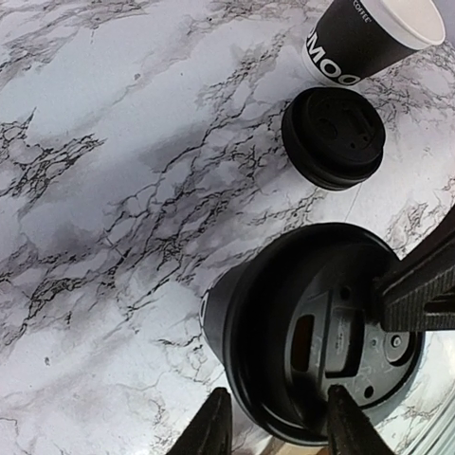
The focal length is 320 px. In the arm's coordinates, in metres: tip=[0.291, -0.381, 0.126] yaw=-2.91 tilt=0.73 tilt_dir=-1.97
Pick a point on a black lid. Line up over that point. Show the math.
Black lid: at (334, 133)
Spot straight below the gripper: (278, 400)
Offset right in the image ~ 0.096 m
Offset up in the image ~ 0.147 m
Image right, in the arm's axes = (cos(yaw), sin(yaw)) = (cos(-2.91), sin(-2.91)) = (-0.973, -0.230)
Image up, in the arm's axes = (-sin(yaw), cos(yaw)) = (0.230, -0.973)
Move = offset right * image right + offset up * image up = 0.096 * (-0.973, -0.230) + 0.147 * (0.230, -0.973) = (-0.060, -0.165) m
New position = tip + move = (0.291, -0.381) + (-0.060, -0.165) = (0.231, -0.546) m
Length of the move = sqrt((-0.060)**2 + (-0.165)**2) = 0.176 m
Lined up before moving (within 0.02 m)? 0.176 >= 0.02, so no
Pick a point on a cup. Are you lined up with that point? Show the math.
Cup: at (359, 37)
Spot straight below the gripper: (278, 400)
Offset right in the image ~ 0.095 m
Offset up in the image ~ 0.212 m
Image right, in the arm's axes = (cos(yaw), sin(yaw)) = (cos(-2.91), sin(-2.91)) = (-0.973, -0.230)
Image up, in the arm's axes = (-sin(yaw), cos(yaw)) = (0.230, -0.973)
Move = offset right * image right + offset up * image up = 0.095 * (-0.973, -0.230) + 0.212 * (0.230, -0.973) = (-0.044, -0.228) m
New position = tip + move = (0.291, -0.381) + (-0.044, -0.228) = (0.247, -0.609) m
Length of the move = sqrt((-0.044)**2 + (-0.228)**2) = 0.232 m
Lined up (within 0.02 m)? 0.232 >= 0.02, so no
